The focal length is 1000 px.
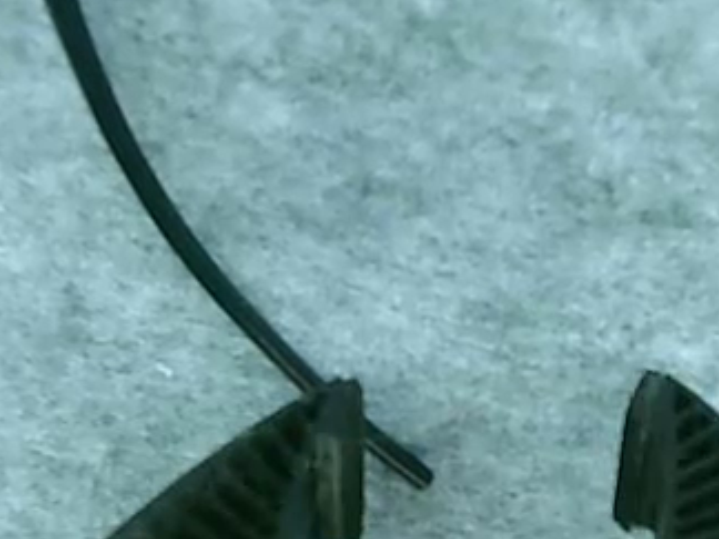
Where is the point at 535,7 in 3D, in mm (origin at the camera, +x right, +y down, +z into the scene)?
(21, -31, 117)

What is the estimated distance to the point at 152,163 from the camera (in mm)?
134

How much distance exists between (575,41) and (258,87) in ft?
0.131

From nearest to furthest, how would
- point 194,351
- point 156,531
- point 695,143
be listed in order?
point 156,531
point 695,143
point 194,351

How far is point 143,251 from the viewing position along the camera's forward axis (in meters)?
0.141

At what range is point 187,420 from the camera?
157 mm

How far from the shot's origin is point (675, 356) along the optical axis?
140 millimetres

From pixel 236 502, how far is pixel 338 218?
0.044m

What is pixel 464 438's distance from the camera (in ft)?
0.499

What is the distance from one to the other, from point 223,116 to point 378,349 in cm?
4.0

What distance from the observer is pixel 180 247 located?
13.7 centimetres

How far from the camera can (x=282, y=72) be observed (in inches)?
4.93

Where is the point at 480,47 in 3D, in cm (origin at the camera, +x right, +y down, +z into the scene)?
(1.5, -2.7, 12.0)

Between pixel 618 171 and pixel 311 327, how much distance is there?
4.8cm

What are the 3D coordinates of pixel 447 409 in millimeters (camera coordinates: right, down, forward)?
(13, 21, 149)

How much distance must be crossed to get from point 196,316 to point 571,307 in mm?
53

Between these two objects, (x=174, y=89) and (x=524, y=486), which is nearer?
(x=174, y=89)

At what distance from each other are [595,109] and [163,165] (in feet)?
0.186

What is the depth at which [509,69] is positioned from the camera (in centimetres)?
12.1

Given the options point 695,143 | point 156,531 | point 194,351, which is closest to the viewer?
point 156,531

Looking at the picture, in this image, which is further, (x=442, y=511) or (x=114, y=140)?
(x=442, y=511)

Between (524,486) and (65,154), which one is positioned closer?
(65,154)

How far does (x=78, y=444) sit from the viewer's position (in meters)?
0.162
